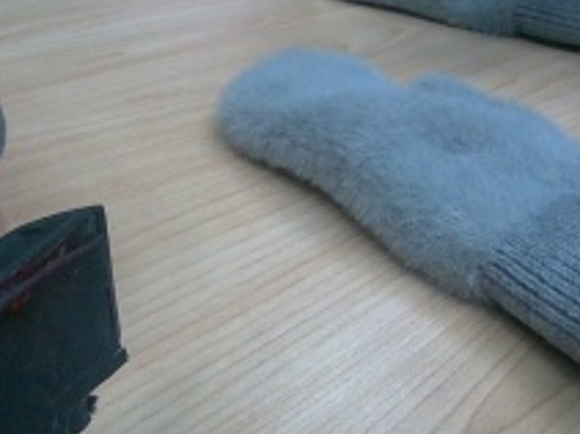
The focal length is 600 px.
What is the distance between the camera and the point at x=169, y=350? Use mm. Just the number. 176
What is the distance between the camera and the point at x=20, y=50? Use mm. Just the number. 351
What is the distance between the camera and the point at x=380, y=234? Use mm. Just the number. 209
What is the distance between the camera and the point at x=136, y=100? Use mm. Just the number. 303
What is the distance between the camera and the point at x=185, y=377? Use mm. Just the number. 168
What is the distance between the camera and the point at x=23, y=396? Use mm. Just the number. 69
